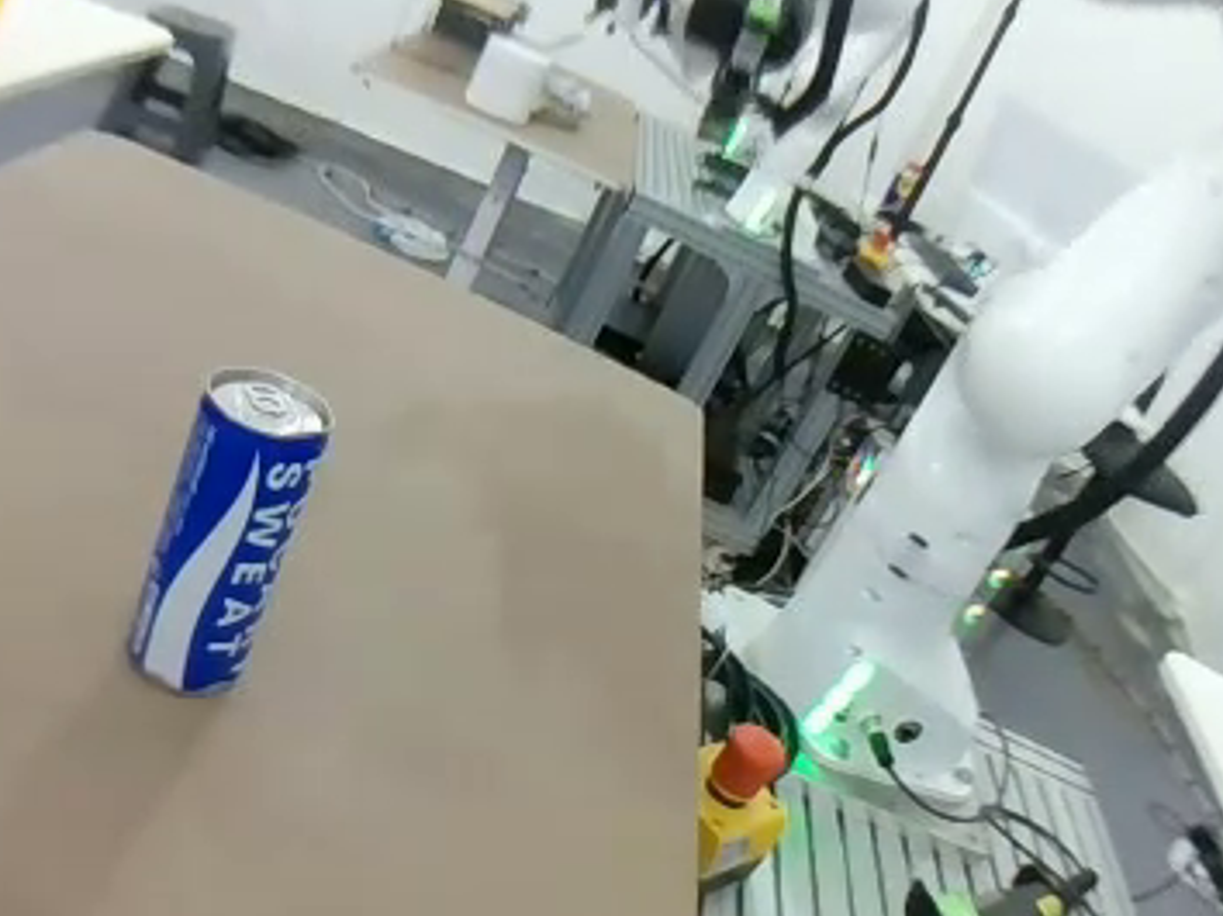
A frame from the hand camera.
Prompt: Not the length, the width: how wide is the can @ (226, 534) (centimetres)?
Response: 5.0

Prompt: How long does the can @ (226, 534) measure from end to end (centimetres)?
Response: 14.0

